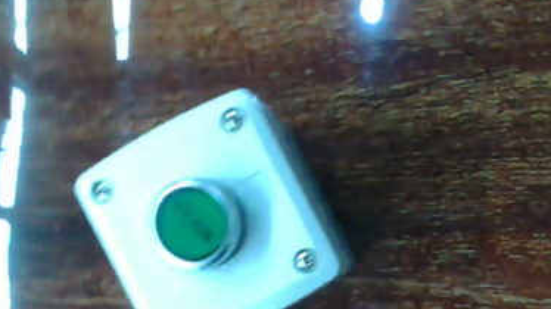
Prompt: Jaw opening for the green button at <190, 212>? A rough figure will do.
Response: That'd be about 2 centimetres.

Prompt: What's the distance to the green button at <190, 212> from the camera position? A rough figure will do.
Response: It's roughly 21 centimetres from the lens.

